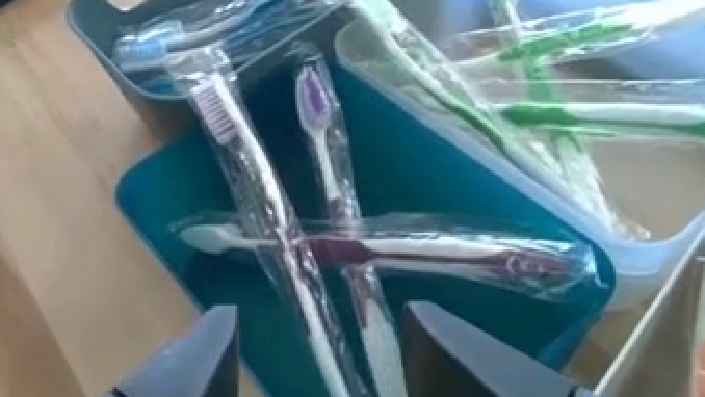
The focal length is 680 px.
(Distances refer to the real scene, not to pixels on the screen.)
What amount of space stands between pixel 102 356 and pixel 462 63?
0.229 metres

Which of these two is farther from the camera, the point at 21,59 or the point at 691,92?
the point at 21,59

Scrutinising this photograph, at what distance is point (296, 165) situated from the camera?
321 mm

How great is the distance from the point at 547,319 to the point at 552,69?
133mm

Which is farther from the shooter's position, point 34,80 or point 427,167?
point 34,80

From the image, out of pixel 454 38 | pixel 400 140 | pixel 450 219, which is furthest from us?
pixel 454 38

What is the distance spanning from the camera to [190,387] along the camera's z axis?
0.072 metres

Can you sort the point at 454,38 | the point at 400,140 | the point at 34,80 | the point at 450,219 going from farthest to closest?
the point at 34,80, the point at 454,38, the point at 400,140, the point at 450,219

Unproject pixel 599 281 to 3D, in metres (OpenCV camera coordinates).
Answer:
(0.083, 0.028, 0.240)

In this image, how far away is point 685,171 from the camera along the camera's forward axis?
32.2 centimetres

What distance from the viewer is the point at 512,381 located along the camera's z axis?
79 millimetres

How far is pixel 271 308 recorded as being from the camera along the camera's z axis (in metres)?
0.323

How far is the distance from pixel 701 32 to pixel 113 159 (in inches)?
12.42

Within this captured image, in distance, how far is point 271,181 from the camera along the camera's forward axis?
0.960ft

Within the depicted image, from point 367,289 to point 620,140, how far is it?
0.454 ft

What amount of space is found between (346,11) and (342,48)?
20 millimetres

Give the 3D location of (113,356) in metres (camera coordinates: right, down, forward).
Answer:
(-0.119, 0.078, 0.320)

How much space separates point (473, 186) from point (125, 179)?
0.153m

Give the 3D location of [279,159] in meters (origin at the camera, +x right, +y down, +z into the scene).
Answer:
(-0.035, -0.019, 0.321)

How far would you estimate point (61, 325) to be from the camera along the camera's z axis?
0.334 meters

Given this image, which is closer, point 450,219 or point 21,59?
point 450,219

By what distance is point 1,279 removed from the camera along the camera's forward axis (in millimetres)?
358

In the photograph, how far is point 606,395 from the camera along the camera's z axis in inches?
8.27
